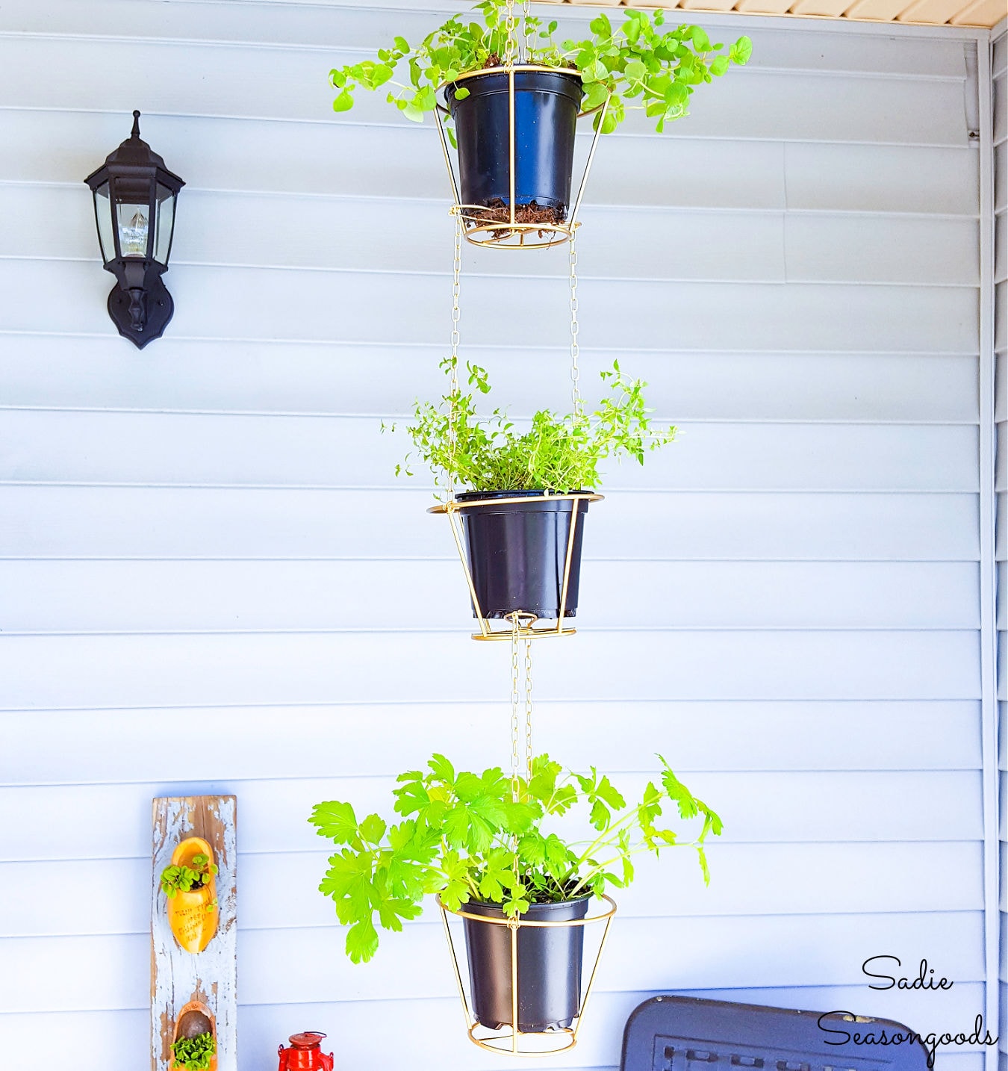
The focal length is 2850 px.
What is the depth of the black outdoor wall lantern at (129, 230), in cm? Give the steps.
Endpoints: (133, 112), (169, 321)
Real span ≈ 28.2 cm
Span in pixels = √((169 - 133)² + (321 - 112)²) = 212 px
Depth = focal length × real span / span in pixels = 2850 × 28.2 / 212 = 379.1 cm
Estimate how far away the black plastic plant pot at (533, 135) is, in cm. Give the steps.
Endpoints: (518, 67), (518, 220)
Real span ≈ 18.4 cm
Span in pixels = 220 - 67 = 153 px
Depth = focal length × real span / span in pixels = 2850 × 18.4 / 153 = 342.7 cm
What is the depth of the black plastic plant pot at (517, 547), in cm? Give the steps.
Endpoints: (460, 512), (586, 511)
Real span ≈ 15.3 cm
Span in pixels = √((586 - 460)² + (512 - 511)²) = 126 px
Depth = focal length × real span / span in pixels = 2850 × 15.3 / 126 = 346.1 cm
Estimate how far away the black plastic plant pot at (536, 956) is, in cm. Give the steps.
Endpoints: (533, 903), (533, 1032)
Real span ≈ 15.6 cm
Span in pixels = 1032 - 903 = 129 px
Depth = focal length × real span / span in pixels = 2850 × 15.6 / 129 = 344.7 cm
